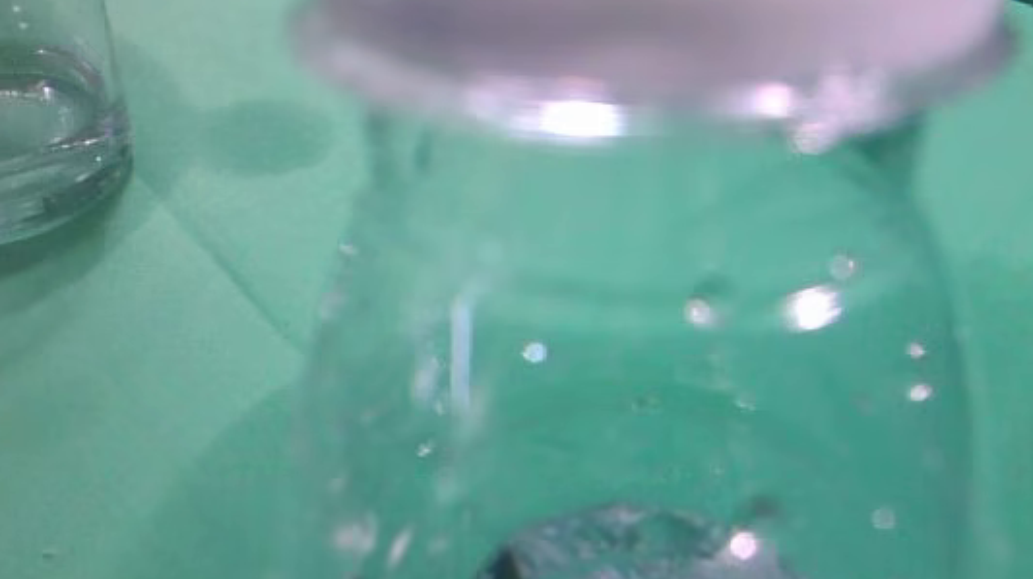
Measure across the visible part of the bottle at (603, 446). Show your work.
Physical size ~ 17.3 cm
Opposite edges: (299, 443), (971, 450)
Size in the image = sqrt((971 - 299)**2 + (450 - 443)**2) = 672 px
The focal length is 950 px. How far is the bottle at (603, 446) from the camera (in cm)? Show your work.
Depth = focal length * physical size / size in the image = 950 * 17.3 / 672 = 24.5 cm
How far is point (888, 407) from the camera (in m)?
0.260
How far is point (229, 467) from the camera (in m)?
0.231
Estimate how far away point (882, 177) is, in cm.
33.6
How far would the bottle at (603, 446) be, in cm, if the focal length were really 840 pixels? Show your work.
Depth = focal length * physical size / size in the image = 840 * 17.3 / 672 = 21.6 cm
